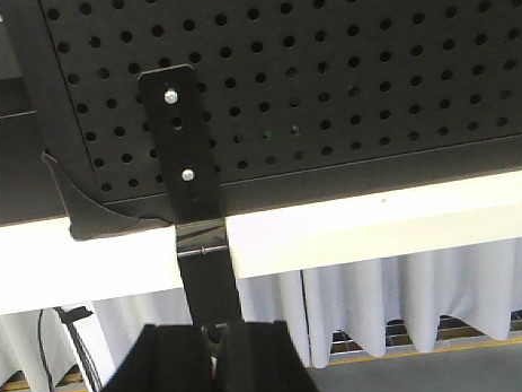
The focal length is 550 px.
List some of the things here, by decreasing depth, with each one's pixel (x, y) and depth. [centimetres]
- black metal bracket: [89, 219]; 34.1 cm
- black metal bracket: [170, 97]; 29.8 cm

